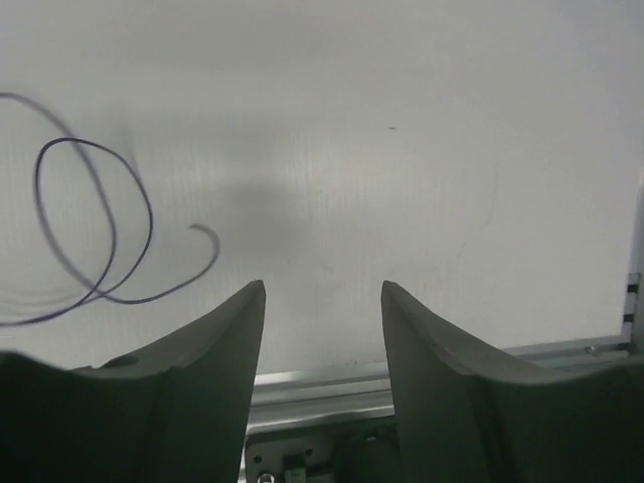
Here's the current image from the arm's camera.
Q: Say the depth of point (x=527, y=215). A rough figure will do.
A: 31 cm
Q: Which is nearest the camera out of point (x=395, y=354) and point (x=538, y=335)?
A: point (x=395, y=354)
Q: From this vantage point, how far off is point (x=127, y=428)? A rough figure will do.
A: 5 cm
